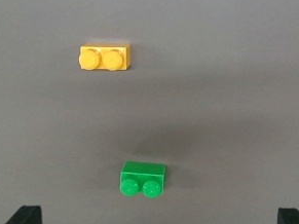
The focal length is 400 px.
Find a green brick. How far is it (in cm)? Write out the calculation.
Location: (144, 179)
Edge pixels: (119, 178), (164, 182)
Apparent size = √((164 - 119)² + (182 - 178)²) = 45 px
True size ≈ 6.5 cm
Distance = focal length × true size / apparent size = 400 × 6.5 / 45 = 57.8 cm
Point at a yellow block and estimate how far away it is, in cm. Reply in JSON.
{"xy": [106, 56], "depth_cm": 53.4}
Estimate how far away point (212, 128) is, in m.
0.60
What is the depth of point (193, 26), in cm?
56.9
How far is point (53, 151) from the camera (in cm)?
60.6
